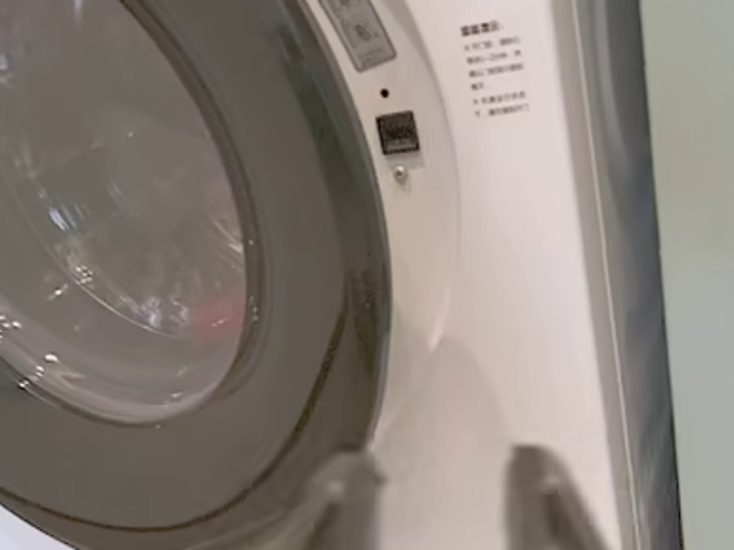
the spot at (86,186)/the spot at (578,117) farther from lens: spot at (86,186)
the spot at (132,277)/the spot at (572,142) farther from lens: spot at (132,277)
distance between the spot at (572,142) and the spot at (86,186) (cm): 32.1
the spot at (348,58) z distance from camera (cm): 51.7
viewer distance to the spot at (496,178) (cm): 49.8
the spot at (505,291) distance to camera (cm): 52.4
true distance the spot at (132,277) to the spot at (348,58) (cm): 22.6
